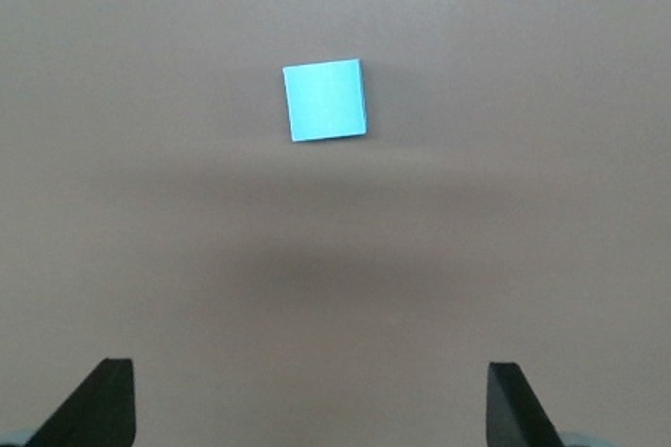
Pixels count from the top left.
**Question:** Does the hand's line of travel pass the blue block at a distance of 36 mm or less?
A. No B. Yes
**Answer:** A

